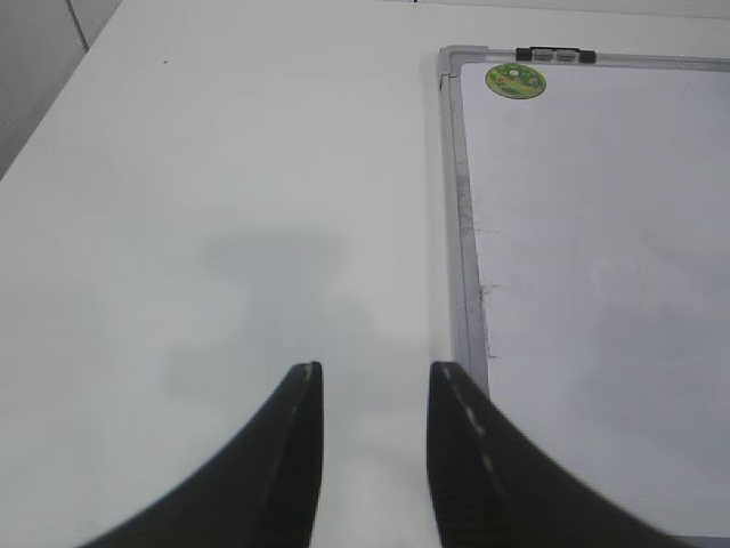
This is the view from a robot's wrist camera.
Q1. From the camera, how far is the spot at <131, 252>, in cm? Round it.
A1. 40cm.

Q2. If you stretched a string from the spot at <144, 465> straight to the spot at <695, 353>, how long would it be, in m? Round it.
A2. 0.33m.

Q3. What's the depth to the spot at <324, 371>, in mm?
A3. 343mm.

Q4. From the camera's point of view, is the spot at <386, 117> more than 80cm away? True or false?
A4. False.

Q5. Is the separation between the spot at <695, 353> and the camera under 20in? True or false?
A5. True.

